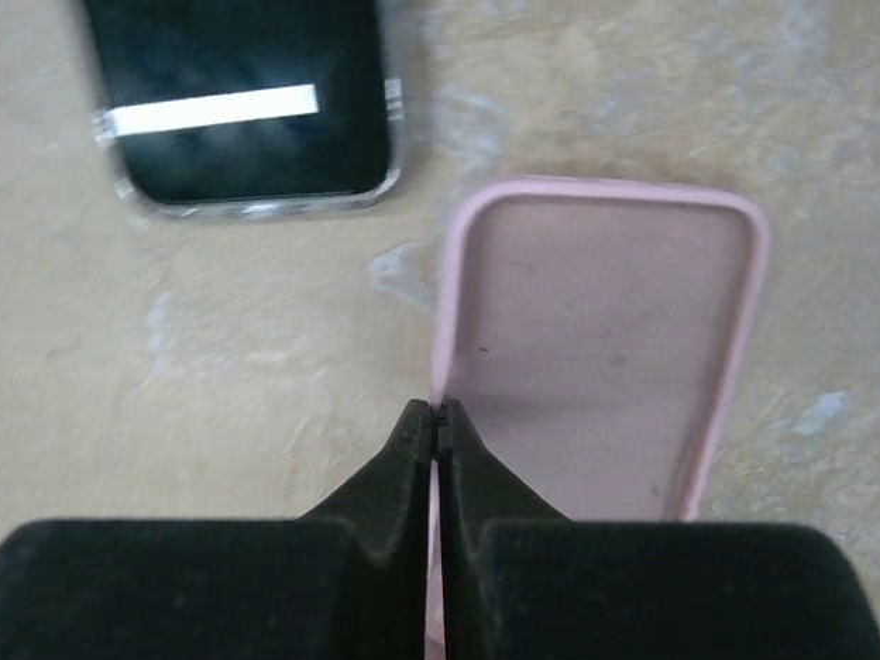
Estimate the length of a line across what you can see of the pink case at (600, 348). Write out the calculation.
True size: about 8.0 cm
Edges: (436, 330), (737, 364)
Size in the image = sqrt((737 - 436)^2 + (364 - 330)^2) = 303 px
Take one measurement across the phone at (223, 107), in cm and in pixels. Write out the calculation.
True size: about 7.3 cm
Edges: (99, 107), (402, 107)
Size in the image = 402 - 99 = 303 px
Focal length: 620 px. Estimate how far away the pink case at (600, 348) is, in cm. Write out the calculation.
Distance = focal length * true size / size in the image = 620 * 8.0 / 303 = 16.4 cm
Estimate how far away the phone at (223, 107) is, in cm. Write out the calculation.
Distance = focal length * true size / size in the image = 620 * 7.3 / 303 = 14.9 cm
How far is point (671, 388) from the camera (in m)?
0.166
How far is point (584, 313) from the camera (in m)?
0.160
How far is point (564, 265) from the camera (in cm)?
15.5
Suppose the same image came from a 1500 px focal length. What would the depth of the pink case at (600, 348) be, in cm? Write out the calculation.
Distance = focal length * true size / size in the image = 1500 * 8.0 / 303 = 39.6 cm
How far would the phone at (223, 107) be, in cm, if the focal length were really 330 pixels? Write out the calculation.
Distance = focal length * true size / size in the image = 330 * 7.3 / 303 = 8.0 cm
